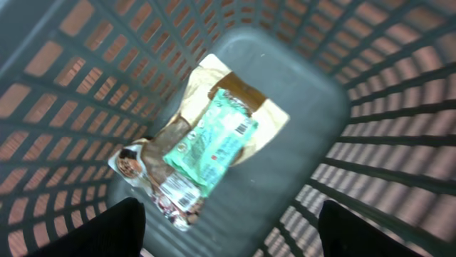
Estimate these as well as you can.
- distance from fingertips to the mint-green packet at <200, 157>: 0.203 meters.
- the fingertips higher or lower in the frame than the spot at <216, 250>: Higher.
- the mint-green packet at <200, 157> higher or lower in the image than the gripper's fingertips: Higher.
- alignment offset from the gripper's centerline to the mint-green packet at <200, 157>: 0.036 meters to the left, then 0.091 meters down.
